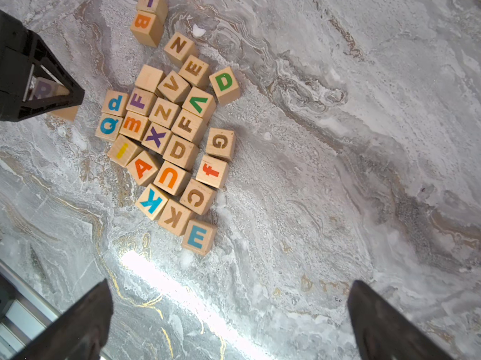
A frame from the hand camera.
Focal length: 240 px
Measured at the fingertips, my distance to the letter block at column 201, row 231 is 17 cm.
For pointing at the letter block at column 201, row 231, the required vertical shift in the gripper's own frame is down.
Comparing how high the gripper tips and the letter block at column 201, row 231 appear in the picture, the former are lower.
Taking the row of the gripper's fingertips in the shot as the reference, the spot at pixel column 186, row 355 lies below it.
